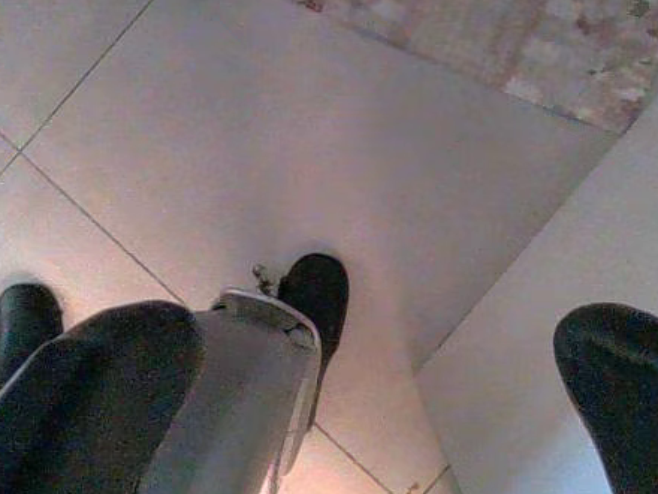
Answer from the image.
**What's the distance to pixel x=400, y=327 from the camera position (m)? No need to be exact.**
0.64 m.

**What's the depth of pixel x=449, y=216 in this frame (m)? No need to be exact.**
0.64 m.

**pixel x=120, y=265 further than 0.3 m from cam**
Yes.

